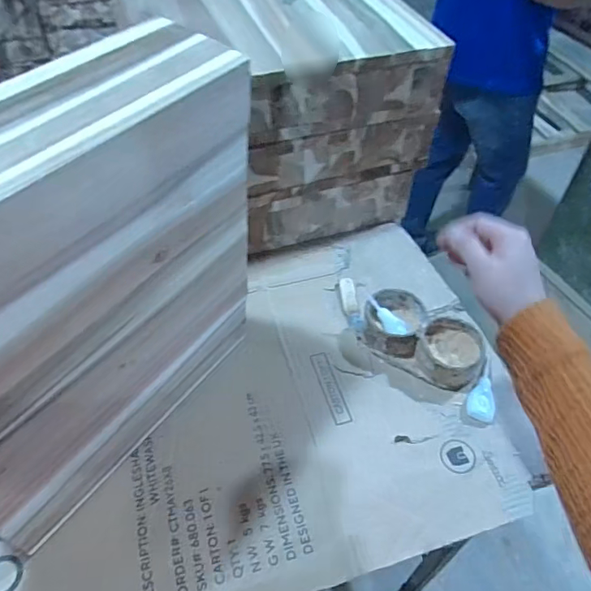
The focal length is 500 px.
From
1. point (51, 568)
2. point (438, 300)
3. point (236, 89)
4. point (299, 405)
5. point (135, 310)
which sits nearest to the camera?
point (236, 89)

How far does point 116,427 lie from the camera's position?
1.735 feet

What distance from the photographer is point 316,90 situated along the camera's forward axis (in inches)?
25.03

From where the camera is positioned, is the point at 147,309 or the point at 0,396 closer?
the point at 0,396

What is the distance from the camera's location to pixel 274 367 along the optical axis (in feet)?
2.203

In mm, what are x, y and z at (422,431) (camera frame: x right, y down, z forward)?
(155, 166, 605)

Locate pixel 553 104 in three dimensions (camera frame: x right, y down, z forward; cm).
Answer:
(126.6, -93.9, 243.6)

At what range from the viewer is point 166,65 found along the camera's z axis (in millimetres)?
370

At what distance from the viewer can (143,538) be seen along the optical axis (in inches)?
21.09

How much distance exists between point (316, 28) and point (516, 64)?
0.775m

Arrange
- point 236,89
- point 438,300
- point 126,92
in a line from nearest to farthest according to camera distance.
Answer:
point 126,92 → point 236,89 → point 438,300

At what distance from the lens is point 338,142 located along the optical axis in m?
0.708

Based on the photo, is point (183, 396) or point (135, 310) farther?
point (183, 396)

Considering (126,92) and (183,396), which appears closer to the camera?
(126,92)

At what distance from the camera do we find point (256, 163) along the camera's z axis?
69.1 centimetres

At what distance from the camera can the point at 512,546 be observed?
123.3 cm

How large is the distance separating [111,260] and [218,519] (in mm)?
324

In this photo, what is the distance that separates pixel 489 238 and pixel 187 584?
45.0 cm

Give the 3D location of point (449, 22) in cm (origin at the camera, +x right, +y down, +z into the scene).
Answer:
(39.0, -69.2, 125.7)

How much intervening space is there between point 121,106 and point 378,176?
516mm

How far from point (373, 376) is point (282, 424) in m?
0.140

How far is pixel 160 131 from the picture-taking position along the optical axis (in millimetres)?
351

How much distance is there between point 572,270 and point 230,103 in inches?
63.60
